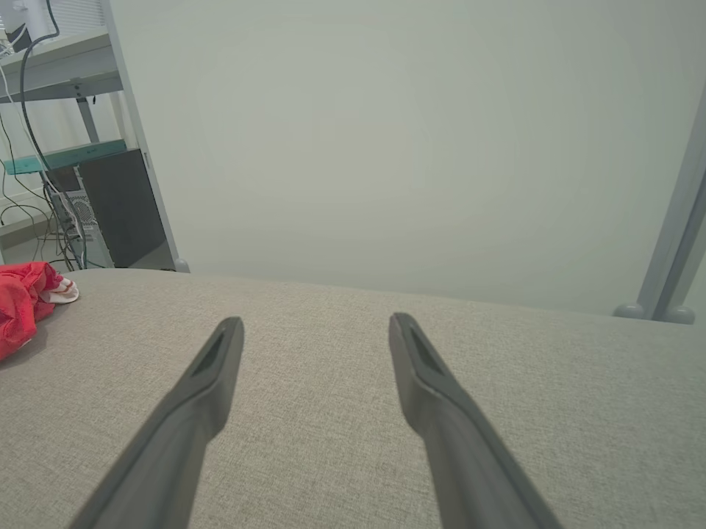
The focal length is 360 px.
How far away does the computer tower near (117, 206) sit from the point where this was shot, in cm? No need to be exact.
~151 centimeters.
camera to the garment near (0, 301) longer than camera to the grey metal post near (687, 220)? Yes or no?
No.
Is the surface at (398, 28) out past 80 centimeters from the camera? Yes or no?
No.
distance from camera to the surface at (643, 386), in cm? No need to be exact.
~26 centimeters.
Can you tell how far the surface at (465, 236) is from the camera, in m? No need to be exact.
~0.66 meters.
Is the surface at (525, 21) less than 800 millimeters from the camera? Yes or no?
Yes.
